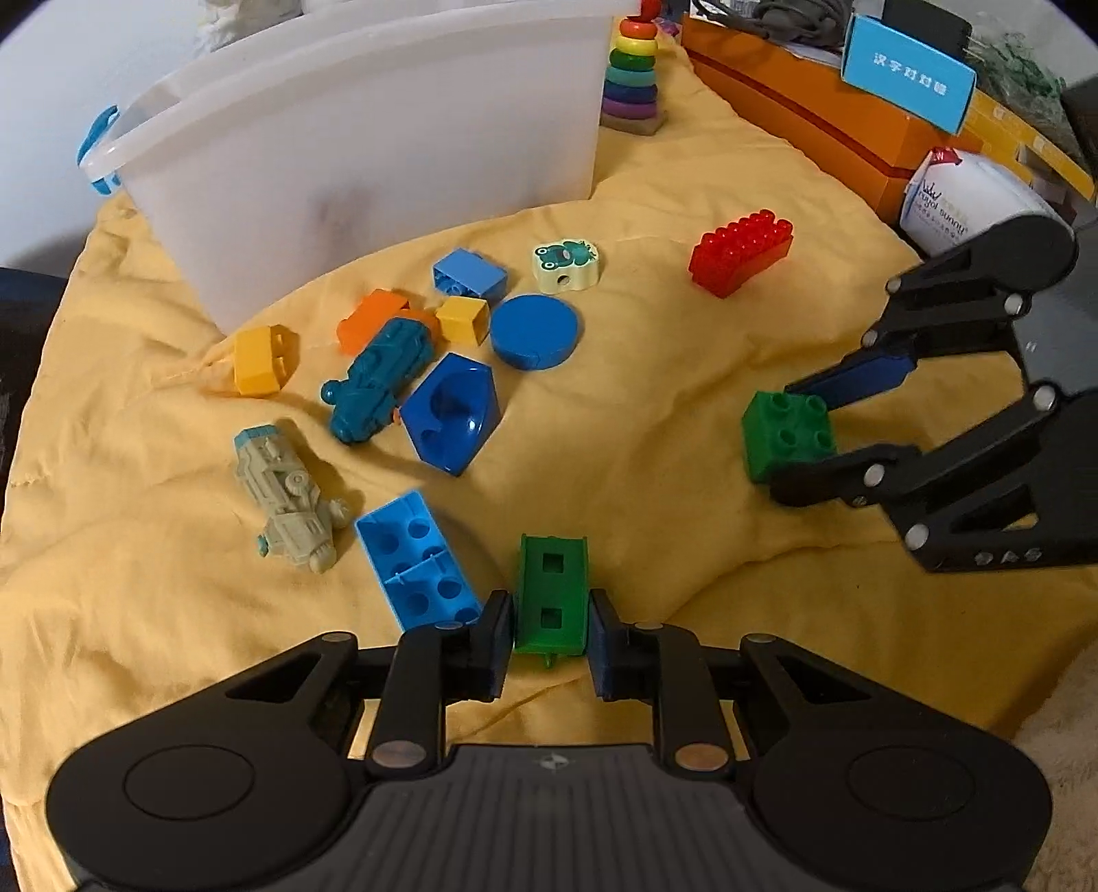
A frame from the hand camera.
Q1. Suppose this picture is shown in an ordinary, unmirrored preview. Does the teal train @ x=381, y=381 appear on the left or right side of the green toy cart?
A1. left

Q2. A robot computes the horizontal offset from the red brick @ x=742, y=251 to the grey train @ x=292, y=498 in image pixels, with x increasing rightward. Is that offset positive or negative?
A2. negative

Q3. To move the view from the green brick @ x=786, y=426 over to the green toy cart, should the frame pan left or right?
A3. left

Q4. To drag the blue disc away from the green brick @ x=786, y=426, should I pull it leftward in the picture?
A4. yes

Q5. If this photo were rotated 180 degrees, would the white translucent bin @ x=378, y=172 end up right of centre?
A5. yes

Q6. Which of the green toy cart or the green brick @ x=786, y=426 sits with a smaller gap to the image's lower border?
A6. the green toy cart

